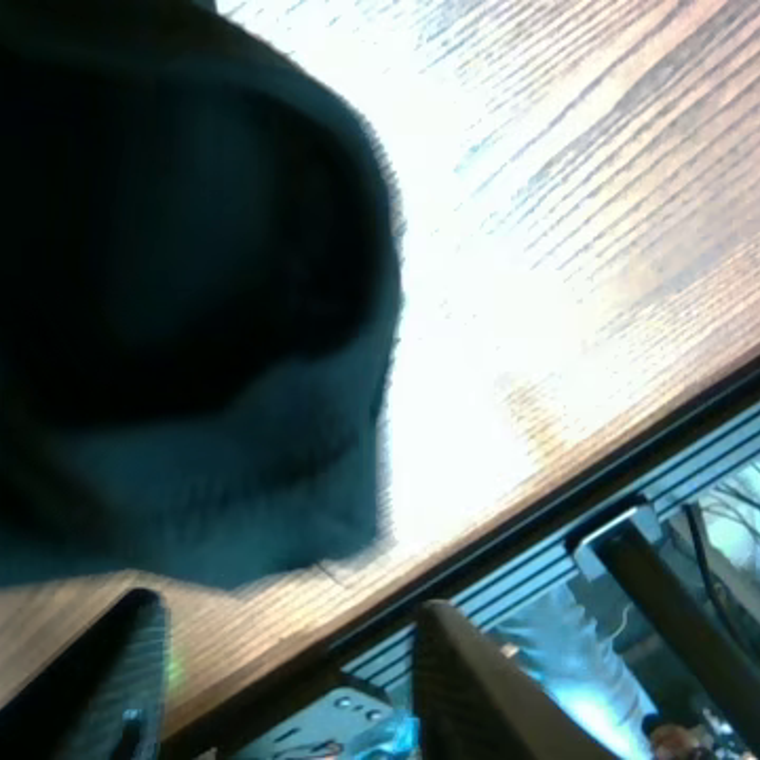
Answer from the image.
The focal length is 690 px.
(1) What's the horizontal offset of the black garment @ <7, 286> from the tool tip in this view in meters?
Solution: Should be 0.065 m to the left.
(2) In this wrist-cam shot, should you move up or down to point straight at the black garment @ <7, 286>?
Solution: Shift up, then it points at the black garment @ <7, 286>.
